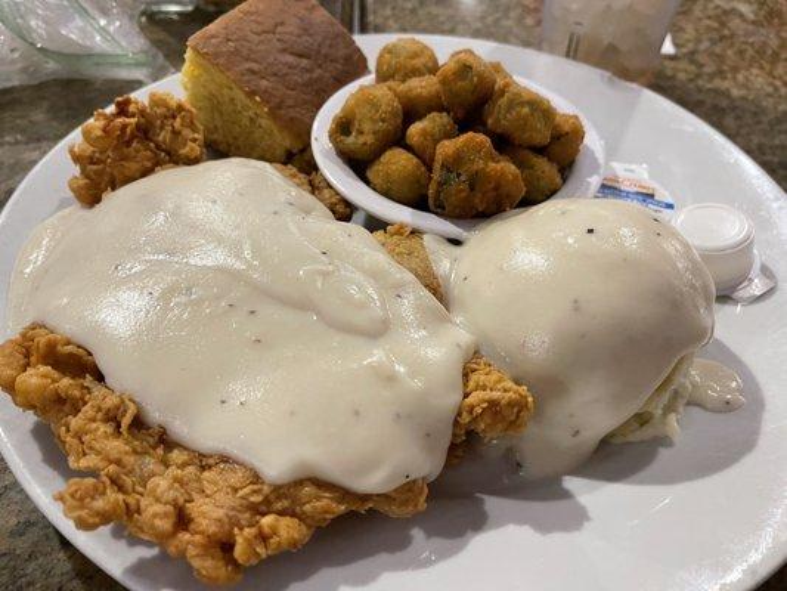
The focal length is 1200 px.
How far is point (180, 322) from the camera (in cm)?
39.0
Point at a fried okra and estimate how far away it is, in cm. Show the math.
Position in the image: (473, 179)
Edges: (433, 169), (523, 192)
Apparent size = sqrt((523 - 433)**2 + (192 - 169)**2) = 93 px
True size ~ 3.4 cm
Distance = focal length * true size / apparent size = 1200 * 3.4 / 93 = 43.9 cm
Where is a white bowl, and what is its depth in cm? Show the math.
Position in the image: (424, 219)
Edges: (321, 169), (601, 166)
Apparent size = sqrt((601 - 321)**2 + (169 - 166)**2) = 280 px
True size ~ 10.7 cm
Distance = focal length * true size / apparent size = 1200 * 10.7 / 280 = 45.9 cm
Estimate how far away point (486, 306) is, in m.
0.412
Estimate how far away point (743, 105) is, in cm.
59.7
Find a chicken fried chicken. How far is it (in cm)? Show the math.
Position in the image: (133, 144)
Edges: (68, 182), (195, 114)
Apparent size = sqrt((195 - 68)**2 + (182 - 114)**2) = 144 px
True size ~ 5.4 cm
Distance = focal length * true size / apparent size = 1200 * 5.4 / 144 = 45.0 cm
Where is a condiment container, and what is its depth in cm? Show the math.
Position in the image: (719, 241)
Edges: (696, 204), (744, 279)
Apparent size = sqrt((744 - 696)**2 + (279 - 204)**2) = 89 px
True size ~ 3.4 cm
Distance = focal length * true size / apparent size = 1200 * 3.4 / 89 = 45.8 cm
